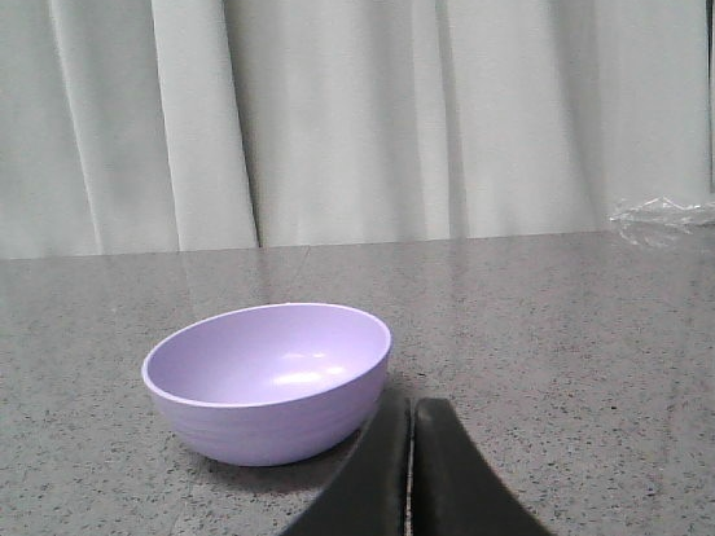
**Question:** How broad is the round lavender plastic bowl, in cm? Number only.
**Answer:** 12

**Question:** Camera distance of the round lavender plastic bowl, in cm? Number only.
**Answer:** 40

